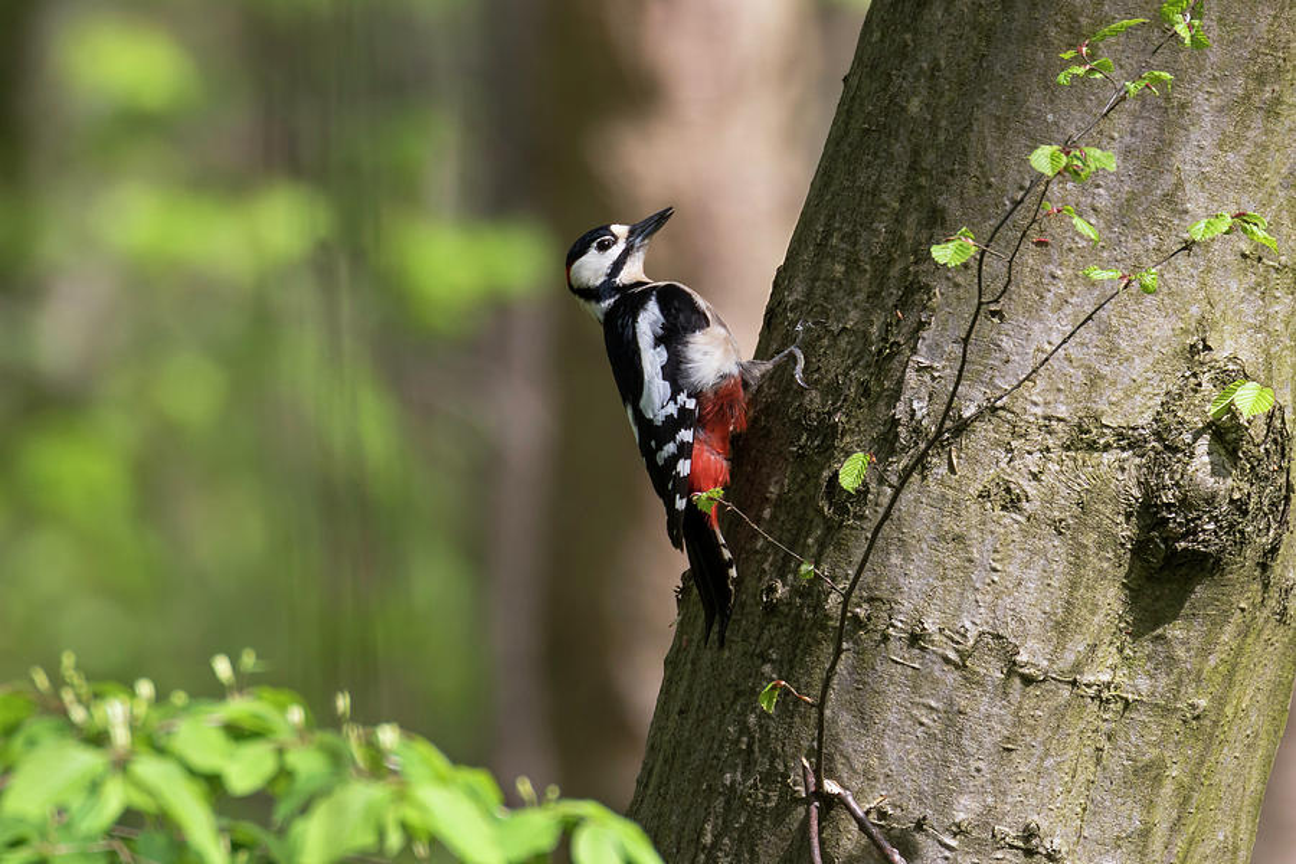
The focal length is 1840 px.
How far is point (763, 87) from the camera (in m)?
1.291
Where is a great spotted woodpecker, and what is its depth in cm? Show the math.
Location: (671, 389)
Edge pixels: (624, 225), (723, 644)
Apparent size = sqrt((723 - 624)^2 + (644 - 225)^2) = 431 px
Real size ≈ 21.0 cm
Distance = focal length * real size / apparent size = 1840 * 21.0 / 431 = 89.7 cm
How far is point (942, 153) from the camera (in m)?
0.637
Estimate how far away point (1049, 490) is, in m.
0.613
